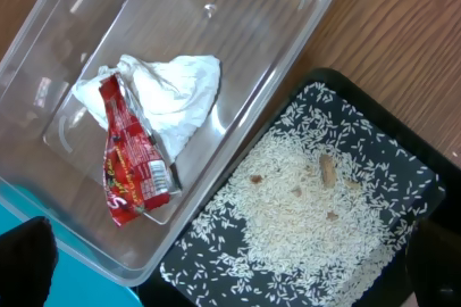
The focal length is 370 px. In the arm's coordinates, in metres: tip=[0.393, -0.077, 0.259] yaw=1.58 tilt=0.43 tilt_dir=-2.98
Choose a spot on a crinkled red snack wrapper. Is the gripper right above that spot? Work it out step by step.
Crinkled red snack wrapper: at (137, 177)
Spot straight below the gripper: (250, 138)
Error right in the image ≈ -0.104 m
Error up in the image ≈ -0.035 m
Image right, in the arm's axes = (cos(yaw), sin(yaw)) = (cos(1.58), sin(1.58)) = (-0.009, 1.000)
Image up, in the arm's axes = (-sin(yaw), cos(yaw)) = (-1.000, -0.009)
Move = error right × image right + error up × image up = -0.104 × (-0.009, 1.000) + (-0.035) × (-1.000, -0.009) = (0.036, -0.104) m
Target = tip + move = (0.393, -0.077) + (0.036, -0.104) = (0.429, -0.181) m
Distance to move = √(0.036² + (-0.104)²) = 0.110 m
Lined up (within 0.02 m)? 0.110 ≥ 0.02, so no
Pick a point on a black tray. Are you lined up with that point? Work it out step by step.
Black tray: at (455, 213)
Spot straight below the gripper: (250, 138)
Error right in the image ≈ 0.181 m
Error up in the image ≈ -0.063 m
Image right, in the arm's axes = (cos(yaw), sin(yaw)) = (cos(1.58), sin(1.58)) = (-0.009, 1.000)
Image up, in the arm's axes = (-sin(yaw), cos(yaw)) = (-1.000, -0.009)
Move = error right × image right + error up × image up = 0.181 × (-0.009, 1.000) + (-0.063) × (-1.000, -0.009) = (0.061, 0.182) m
Target = tip + move = (0.393, -0.077) + (0.061, 0.182) = (0.454, 0.105) m
Distance to move = √(0.061² + 0.182²) = 0.192 m
Lined up (within 0.02 m)? 0.192 ≥ 0.02, so no
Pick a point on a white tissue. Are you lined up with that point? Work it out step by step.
White tissue: at (173, 85)
Spot straight below the gripper: (250, 138)
Error right in the image ≈ -0.073 m
Error up in the image ≈ 0.051 m
Image right, in the arm's axes = (cos(yaw), sin(yaw)) = (cos(1.58), sin(1.58)) = (-0.009, 1.000)
Image up, in the arm's axes = (-sin(yaw), cos(yaw)) = (-1.000, -0.009)
Move = error right × image right + error up × image up = -0.073 × (-0.009, 1.000) + 0.051 × (-1.000, -0.009) = (-0.050, -0.073) m
Target = tip + move = (0.393, -0.077) + (-0.050, -0.073) = (0.343, -0.150) m
Distance to move = √((-0.050)² + (-0.073)²) = 0.088 m
Lined up (within 0.02 m)? 0.088 ≥ 0.02, so no
